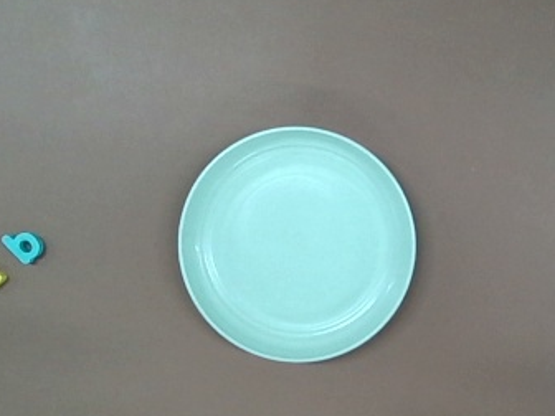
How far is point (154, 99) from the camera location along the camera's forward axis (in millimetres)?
574

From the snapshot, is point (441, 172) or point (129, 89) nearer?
point (441, 172)

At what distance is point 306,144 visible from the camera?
0.543m

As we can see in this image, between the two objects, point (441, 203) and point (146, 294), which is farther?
point (146, 294)

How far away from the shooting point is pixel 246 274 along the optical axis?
561 mm

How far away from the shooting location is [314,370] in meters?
0.563

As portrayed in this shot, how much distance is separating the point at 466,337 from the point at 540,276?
0.275 ft

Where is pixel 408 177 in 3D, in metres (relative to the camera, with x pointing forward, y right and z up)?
(0.544, 0.113, 0.026)

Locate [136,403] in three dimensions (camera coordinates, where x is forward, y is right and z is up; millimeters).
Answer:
(589, -127, -178)

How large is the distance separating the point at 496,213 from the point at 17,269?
42.7 cm

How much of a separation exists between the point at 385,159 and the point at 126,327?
0.275 metres

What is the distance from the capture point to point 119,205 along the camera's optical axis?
58.2cm

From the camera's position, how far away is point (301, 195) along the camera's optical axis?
552mm

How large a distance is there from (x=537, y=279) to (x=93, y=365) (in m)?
0.404

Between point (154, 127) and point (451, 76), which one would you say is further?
point (154, 127)

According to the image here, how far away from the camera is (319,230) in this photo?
551mm

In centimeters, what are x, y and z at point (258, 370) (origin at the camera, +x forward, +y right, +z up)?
(57.1, -1.6, -14.6)

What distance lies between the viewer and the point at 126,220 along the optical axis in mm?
582

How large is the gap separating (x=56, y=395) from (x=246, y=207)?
9.77 inches

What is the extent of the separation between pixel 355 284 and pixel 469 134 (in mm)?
162

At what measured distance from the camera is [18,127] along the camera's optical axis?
0.592 meters
